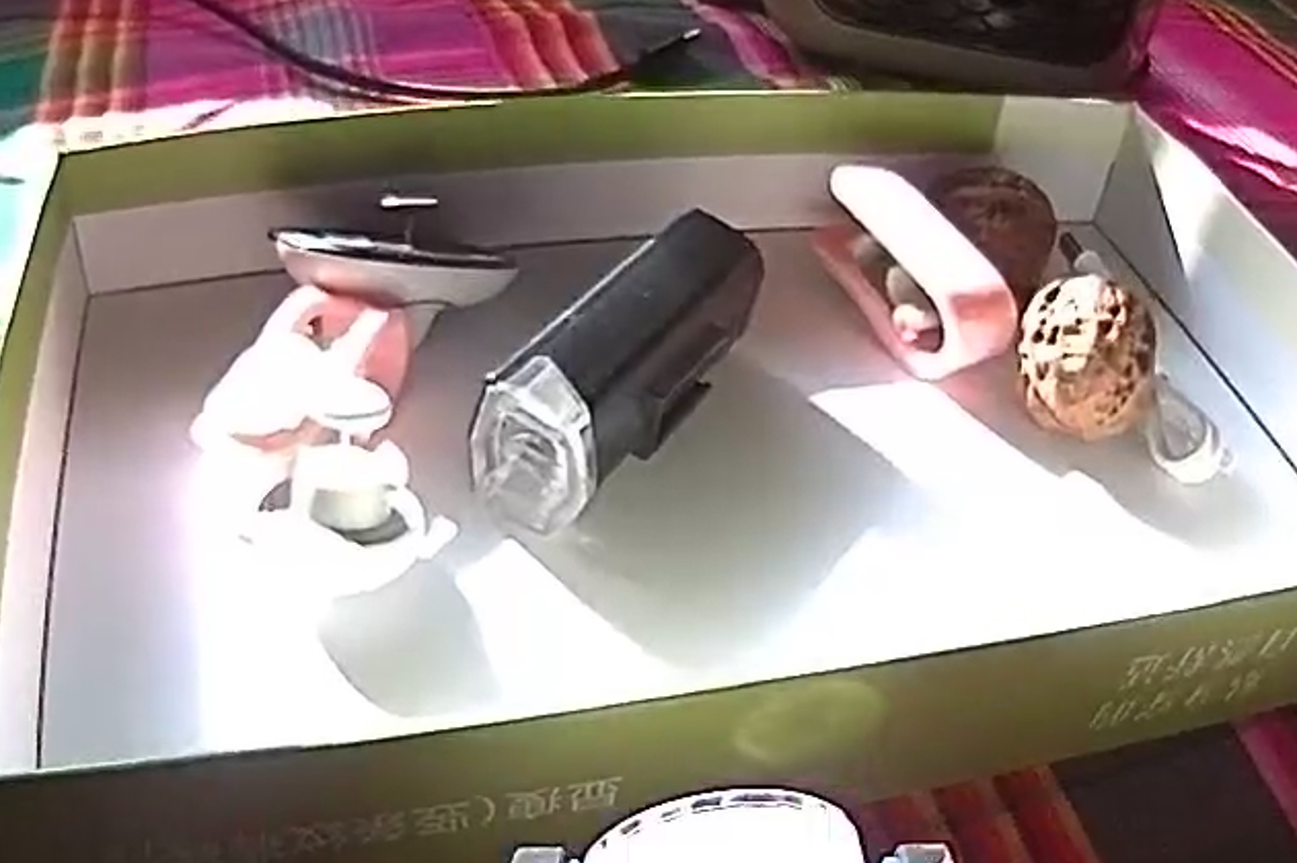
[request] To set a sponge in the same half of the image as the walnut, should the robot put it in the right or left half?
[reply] right
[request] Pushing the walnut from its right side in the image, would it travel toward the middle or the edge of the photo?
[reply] the middle
